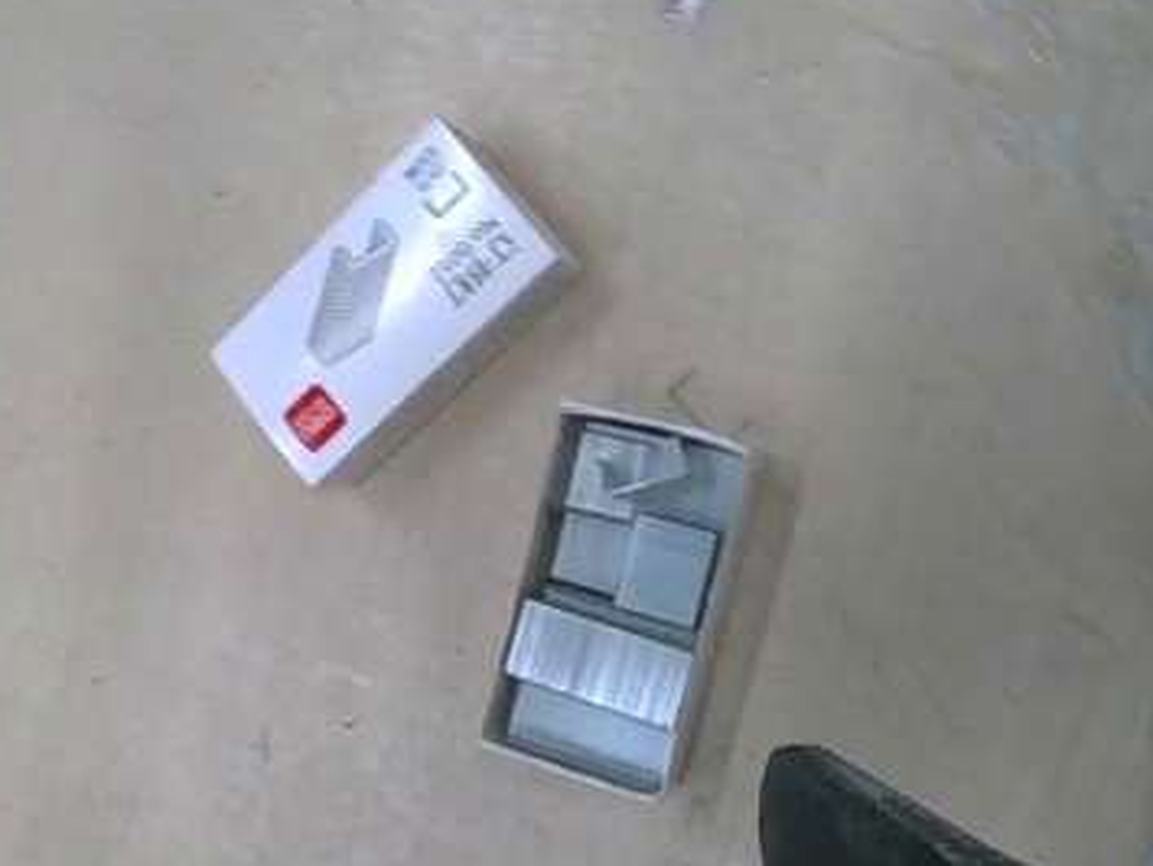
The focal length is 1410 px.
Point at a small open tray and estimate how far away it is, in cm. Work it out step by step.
Pixel: (711, 616)
Opposite edges: (581, 780), (668, 423)
Span in the image = √((668 − 581)² + (780 − 423)²) = 367 px
Real span ≈ 5.6 cm
Distance = focal length × real span ÷ span in the image = 1410 × 5.6 ÷ 367 = 21.5 cm
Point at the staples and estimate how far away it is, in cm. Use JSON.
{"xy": [610, 672], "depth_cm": 21.0}
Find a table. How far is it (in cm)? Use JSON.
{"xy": [978, 40], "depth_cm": 20.0}
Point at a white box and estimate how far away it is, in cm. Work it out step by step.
Pixel: (389, 301)
Opposite edges: (260, 428), (514, 189)
Span in the image = √((514 − 260)² + (428 − 189)²) = 349 px
Real span ≈ 5.5 cm
Distance = focal length × real span ÷ span in the image = 1410 × 5.5 ÷ 349 = 22.2 cm
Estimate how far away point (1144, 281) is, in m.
0.192
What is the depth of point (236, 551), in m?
0.249
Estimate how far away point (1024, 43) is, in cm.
19.7
